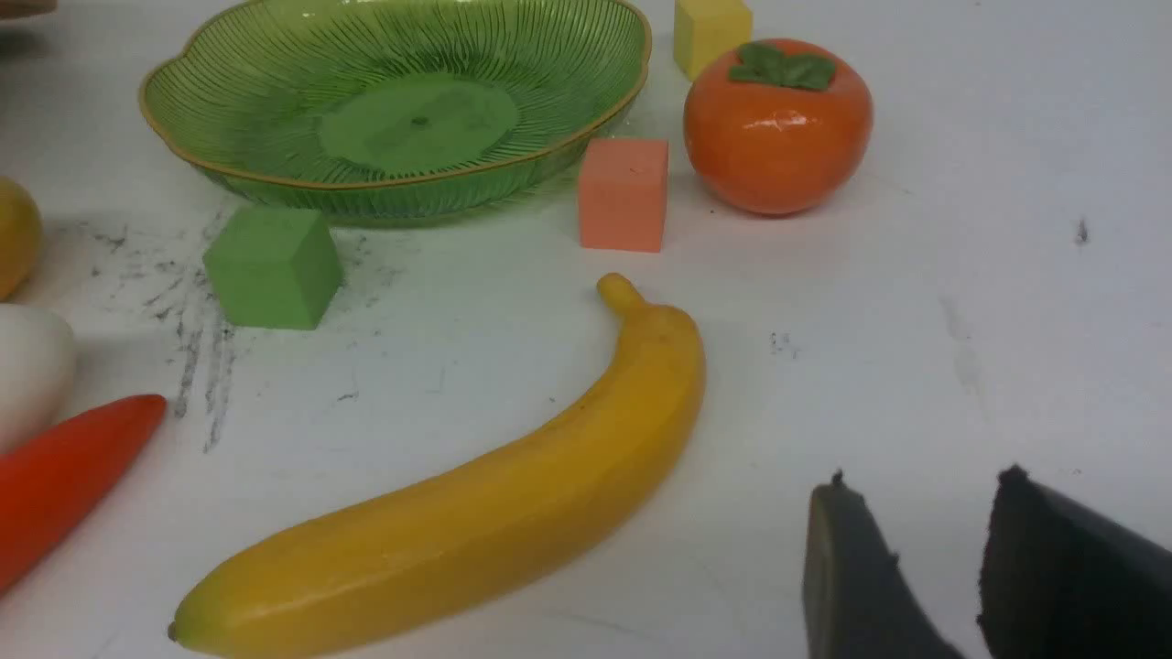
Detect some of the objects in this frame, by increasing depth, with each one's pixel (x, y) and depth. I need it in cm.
- yellow banana: [494, 523]; 22.2 cm
- red chili pepper: [50, 483]; 24.9 cm
- white egg: [38, 350]; 28.5 cm
- green cube: [268, 267]; 30.9 cm
- orange persimmon: [772, 126]; 32.7 cm
- salmon pink cube: [623, 183]; 33.4 cm
- green plate: [366, 113]; 45.4 cm

